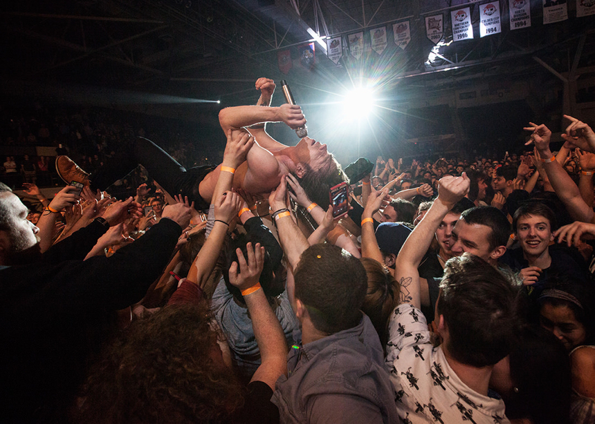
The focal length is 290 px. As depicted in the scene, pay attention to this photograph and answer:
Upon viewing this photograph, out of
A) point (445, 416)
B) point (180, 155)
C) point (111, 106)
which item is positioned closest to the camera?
point (445, 416)

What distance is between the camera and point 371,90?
40.6 feet

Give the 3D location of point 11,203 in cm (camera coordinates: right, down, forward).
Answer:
(-105, -3, 106)

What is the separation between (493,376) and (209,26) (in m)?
8.65

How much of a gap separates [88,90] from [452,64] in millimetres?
12943

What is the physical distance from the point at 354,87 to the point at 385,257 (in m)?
11.5

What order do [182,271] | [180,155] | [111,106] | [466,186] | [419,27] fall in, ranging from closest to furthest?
[466,186] → [182,271] → [419,27] → [111,106] → [180,155]

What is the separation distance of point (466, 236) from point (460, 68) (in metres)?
11.5

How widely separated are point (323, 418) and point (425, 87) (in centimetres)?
1742

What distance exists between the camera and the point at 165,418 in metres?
0.71

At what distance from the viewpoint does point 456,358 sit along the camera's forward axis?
0.98 metres

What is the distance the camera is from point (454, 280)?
110 centimetres

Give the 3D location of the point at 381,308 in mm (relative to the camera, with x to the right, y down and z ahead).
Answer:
(368, 422, 1255)

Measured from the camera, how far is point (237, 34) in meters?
8.14

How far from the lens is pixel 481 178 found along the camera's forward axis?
404 cm

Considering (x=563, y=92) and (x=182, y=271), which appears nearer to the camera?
(x=182, y=271)

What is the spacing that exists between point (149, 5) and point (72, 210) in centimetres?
639

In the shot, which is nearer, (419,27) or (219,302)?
(219,302)

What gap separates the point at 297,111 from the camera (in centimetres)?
161

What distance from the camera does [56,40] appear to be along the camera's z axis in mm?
6922

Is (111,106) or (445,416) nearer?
(445,416)

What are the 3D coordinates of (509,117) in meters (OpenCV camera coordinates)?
(11.18, -4.98, 15.12)

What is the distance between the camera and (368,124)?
18.0 metres
